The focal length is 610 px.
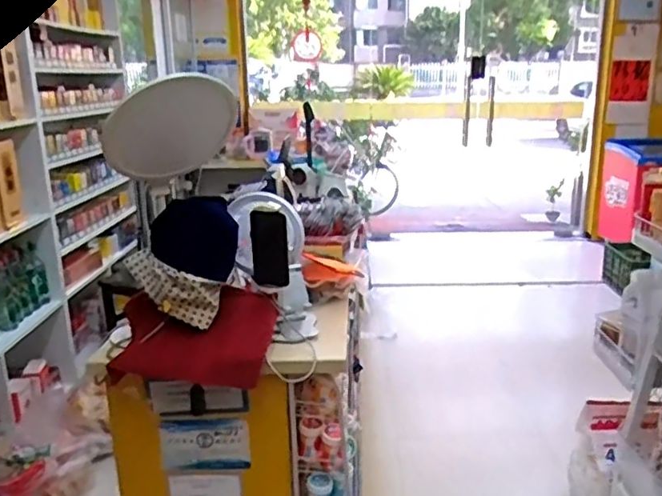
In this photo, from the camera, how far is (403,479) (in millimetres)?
2247

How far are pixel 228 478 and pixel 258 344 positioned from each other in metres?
0.30

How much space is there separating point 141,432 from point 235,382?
0.26m

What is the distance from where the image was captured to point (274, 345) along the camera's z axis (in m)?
1.19

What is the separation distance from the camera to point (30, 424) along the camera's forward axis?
2044mm

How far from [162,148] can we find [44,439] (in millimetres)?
1372

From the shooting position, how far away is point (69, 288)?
271.5 centimetres

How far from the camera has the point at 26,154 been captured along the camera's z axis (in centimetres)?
235.5

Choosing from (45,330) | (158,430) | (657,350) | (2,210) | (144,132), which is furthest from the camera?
(45,330)

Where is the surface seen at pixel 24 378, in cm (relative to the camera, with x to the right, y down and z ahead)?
(-112.4, 47.8, 231.9)

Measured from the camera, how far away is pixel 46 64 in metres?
2.55

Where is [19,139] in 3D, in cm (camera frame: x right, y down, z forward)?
(-113.4, -39.6, 230.5)

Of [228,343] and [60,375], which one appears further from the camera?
[60,375]

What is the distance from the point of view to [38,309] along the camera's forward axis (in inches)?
96.56

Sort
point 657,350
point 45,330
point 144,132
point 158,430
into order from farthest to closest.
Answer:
point 45,330, point 657,350, point 158,430, point 144,132

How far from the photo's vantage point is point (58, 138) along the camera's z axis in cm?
260.3

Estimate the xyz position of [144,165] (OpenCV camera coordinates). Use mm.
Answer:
(-337, -150, 1132)

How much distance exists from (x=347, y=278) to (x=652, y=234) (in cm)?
83.3

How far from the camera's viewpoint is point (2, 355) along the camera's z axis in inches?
87.23

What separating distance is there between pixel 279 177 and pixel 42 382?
1339mm

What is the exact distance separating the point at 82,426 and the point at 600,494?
1759 millimetres

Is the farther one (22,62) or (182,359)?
(22,62)

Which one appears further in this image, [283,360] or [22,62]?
[22,62]
